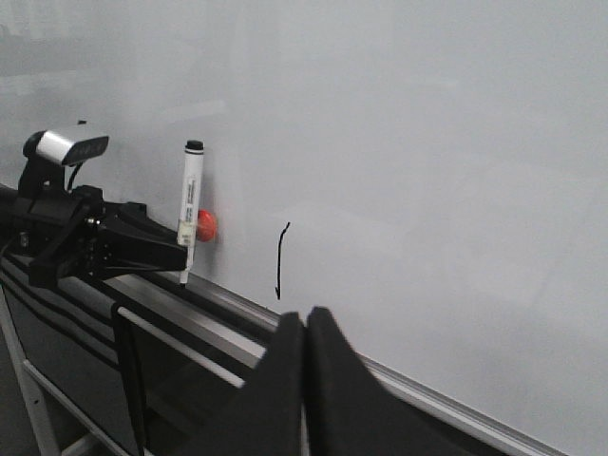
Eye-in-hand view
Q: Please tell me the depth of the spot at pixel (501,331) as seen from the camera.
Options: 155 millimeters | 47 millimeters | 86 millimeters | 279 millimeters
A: 279 millimeters
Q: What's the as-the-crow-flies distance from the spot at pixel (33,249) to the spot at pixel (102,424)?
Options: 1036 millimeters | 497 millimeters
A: 497 millimeters
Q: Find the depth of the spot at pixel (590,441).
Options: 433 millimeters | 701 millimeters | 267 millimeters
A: 267 millimeters
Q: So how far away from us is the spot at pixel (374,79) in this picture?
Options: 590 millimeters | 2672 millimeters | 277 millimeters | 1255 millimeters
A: 277 millimeters
